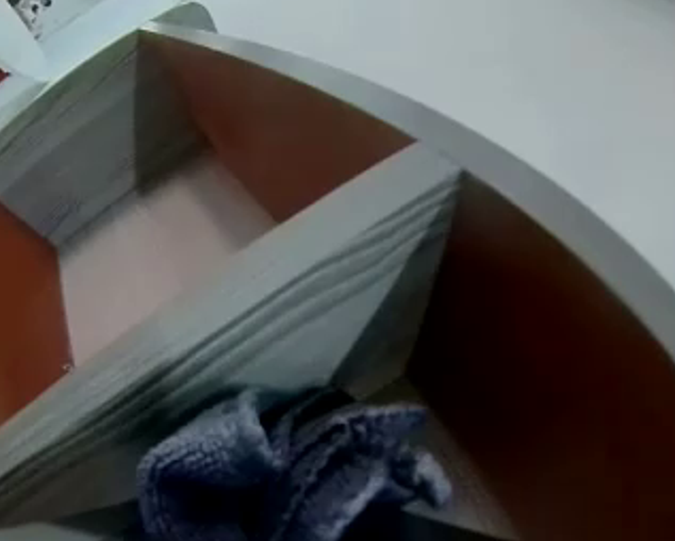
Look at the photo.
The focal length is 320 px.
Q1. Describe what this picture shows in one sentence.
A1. A tilted close-up shows a curved-edged wooden unit with grey wood-grain partitions and reddish-brown inner panels, with a crumpled bluish-purple cloth in one of its compartments, next to a plain pale surface.

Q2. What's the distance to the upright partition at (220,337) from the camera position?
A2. 2.0 in

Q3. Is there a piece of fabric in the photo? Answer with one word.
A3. Yes

